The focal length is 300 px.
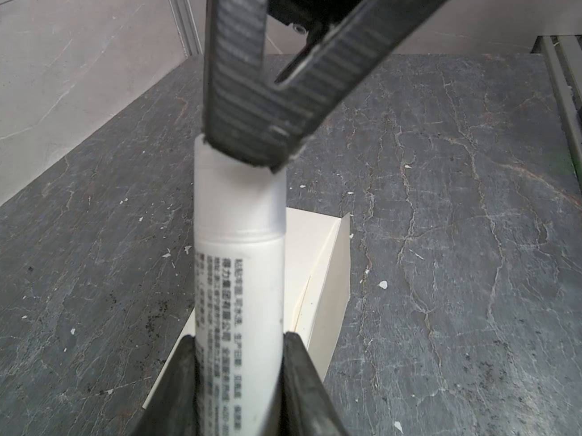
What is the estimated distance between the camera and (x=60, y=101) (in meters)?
0.476

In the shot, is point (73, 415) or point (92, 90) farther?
point (92, 90)

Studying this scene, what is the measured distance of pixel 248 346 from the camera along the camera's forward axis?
2.98 inches

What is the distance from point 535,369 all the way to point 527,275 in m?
0.074

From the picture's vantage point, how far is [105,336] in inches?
10.76

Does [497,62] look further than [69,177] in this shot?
Yes

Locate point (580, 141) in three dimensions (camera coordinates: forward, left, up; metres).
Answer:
(0.388, -0.317, 0.083)

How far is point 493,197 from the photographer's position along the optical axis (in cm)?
34.8

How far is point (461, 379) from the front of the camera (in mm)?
247

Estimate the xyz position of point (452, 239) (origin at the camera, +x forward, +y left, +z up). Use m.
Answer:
(0.319, -0.148, -0.017)

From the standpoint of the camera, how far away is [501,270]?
29.7 cm

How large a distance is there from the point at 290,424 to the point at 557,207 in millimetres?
365

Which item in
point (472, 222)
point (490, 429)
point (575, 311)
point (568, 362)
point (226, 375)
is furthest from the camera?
point (472, 222)

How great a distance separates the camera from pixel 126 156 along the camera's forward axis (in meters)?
0.459

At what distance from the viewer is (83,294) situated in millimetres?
301

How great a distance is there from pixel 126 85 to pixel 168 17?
0.212m

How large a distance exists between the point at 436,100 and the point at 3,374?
1.990 feet

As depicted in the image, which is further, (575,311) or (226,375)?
(575,311)

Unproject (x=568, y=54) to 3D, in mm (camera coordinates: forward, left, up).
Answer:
(506, -409, 233)

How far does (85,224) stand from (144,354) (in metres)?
0.208

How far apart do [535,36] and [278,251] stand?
69.6 cm

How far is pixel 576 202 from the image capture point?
0.336m

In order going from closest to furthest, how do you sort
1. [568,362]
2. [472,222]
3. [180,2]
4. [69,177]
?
[568,362], [472,222], [69,177], [180,2]
